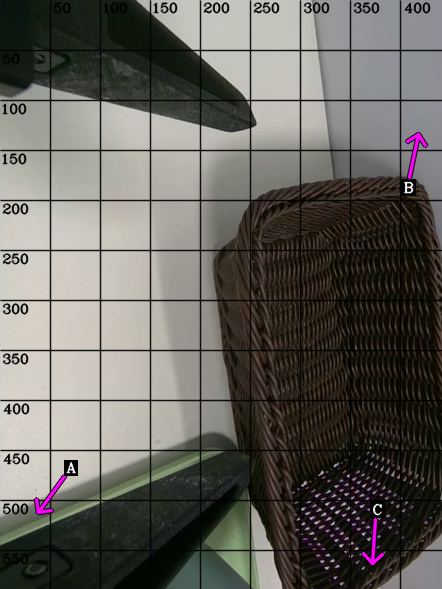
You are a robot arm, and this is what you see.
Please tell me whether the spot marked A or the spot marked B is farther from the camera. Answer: the spot marked B
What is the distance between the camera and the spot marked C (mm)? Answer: 340 mm
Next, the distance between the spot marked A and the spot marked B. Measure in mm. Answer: 408 mm
